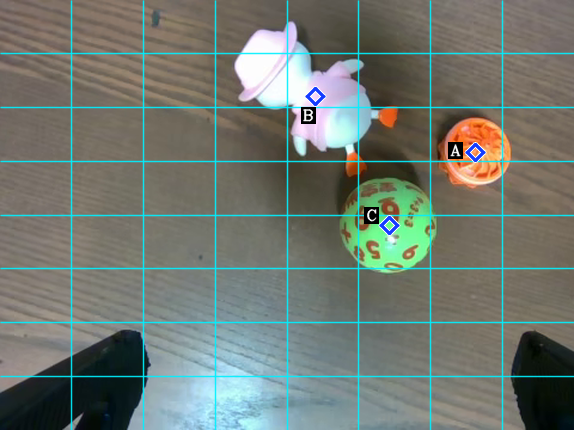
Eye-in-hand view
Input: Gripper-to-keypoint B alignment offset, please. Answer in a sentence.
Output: Shift it 0.2 inches to the left and 1.1 inches up.
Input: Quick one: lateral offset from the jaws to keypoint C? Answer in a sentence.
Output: It's 1.6 inches to the right.
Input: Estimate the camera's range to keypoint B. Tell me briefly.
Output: Maybe 10.9 inches.
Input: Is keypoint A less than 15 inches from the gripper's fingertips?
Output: yes
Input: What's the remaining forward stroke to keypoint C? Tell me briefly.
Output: 5.7 inches.
